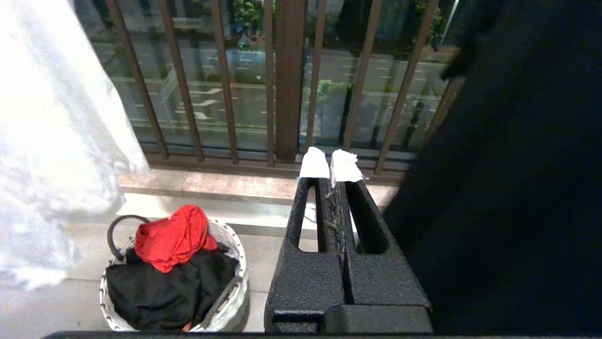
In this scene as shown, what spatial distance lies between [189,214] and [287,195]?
343 mm

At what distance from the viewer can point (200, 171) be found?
1139 millimetres

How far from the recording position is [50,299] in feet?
3.493

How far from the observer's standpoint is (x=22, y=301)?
106.0 cm

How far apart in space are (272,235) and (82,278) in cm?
71.1

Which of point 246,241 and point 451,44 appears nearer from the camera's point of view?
point 451,44

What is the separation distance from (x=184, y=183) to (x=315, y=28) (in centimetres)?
69.1

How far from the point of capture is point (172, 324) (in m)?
0.741

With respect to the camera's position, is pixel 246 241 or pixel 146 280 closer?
pixel 146 280

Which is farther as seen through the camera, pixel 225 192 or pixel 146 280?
pixel 225 192

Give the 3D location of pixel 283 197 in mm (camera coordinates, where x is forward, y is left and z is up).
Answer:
(1085, 70, -91)

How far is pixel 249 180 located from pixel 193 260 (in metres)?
0.365

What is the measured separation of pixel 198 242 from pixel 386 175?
0.668 m

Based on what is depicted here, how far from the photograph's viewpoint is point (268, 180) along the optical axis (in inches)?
44.14

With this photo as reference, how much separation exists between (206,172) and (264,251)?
38.9cm

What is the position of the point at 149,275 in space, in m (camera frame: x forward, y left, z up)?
(0.800, 0.404, -0.273)

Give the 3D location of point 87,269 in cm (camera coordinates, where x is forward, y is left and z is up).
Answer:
(113.6, 80.8, -36.6)

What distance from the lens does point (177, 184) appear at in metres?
1.095

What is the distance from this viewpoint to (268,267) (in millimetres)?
1177

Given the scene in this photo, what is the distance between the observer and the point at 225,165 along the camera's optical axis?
111.4cm

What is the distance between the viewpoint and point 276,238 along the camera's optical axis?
1.255 metres
